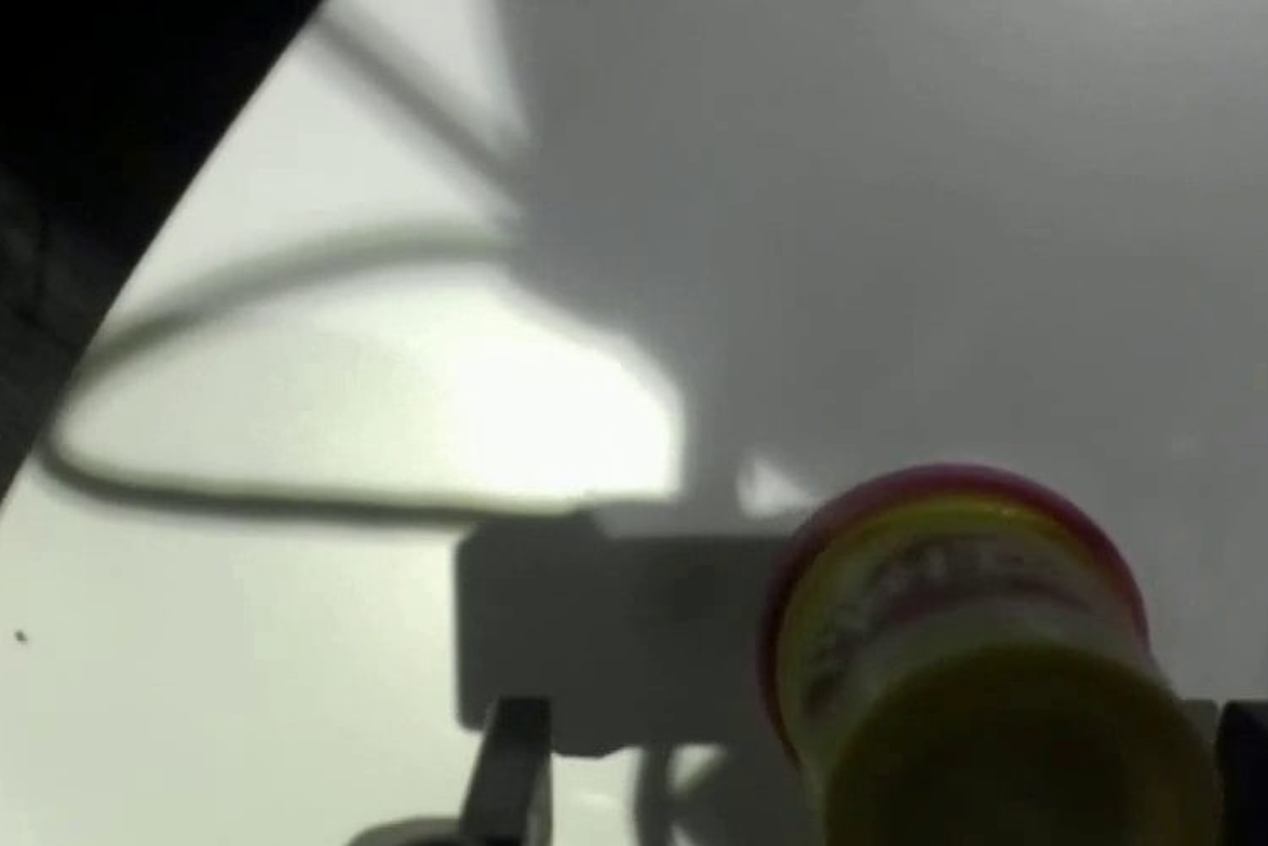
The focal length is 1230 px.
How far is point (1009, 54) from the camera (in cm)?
15.1
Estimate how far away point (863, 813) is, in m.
0.12
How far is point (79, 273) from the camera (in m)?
0.99
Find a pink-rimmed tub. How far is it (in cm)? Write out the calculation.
Position in the image: (1008, 801)
Edge pixels: (809, 801), (1157, 666)
Size in the image = √((1157 − 809)² + (801 − 666)²) = 373 px
Actual size ≈ 3.6 cm
Depth = focal length × actual size ÷ size in the image = 1230 × 3.6 ÷ 373 = 11.9 cm
